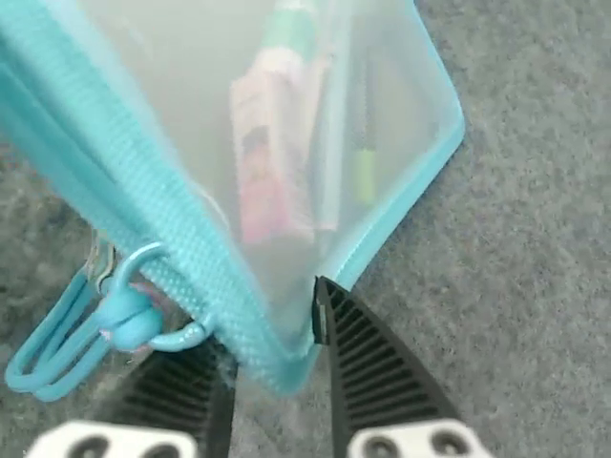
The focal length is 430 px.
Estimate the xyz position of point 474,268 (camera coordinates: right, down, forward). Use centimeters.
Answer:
(8.8, 2.2, 23.7)

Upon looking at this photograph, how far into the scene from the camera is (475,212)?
9.50 inches

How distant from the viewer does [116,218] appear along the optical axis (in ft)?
0.352

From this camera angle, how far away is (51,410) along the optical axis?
7.01 inches

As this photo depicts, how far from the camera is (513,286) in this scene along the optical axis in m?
0.242

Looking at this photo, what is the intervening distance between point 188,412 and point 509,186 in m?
0.223

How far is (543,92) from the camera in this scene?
0.866 feet

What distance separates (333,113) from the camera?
20.0cm

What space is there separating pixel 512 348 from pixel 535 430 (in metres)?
0.046

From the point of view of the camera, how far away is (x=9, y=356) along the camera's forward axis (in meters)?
0.175

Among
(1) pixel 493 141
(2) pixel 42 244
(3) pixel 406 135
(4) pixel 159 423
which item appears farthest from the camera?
(1) pixel 493 141

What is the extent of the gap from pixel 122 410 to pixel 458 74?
239mm

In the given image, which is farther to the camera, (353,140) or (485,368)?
(485,368)

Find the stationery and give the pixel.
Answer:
(273, 143)

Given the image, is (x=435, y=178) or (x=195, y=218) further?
(x=435, y=178)

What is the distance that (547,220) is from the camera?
0.253 metres

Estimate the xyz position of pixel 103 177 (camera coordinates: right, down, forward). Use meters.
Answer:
(-0.049, -0.012, 0.101)

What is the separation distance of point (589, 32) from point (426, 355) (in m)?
0.235
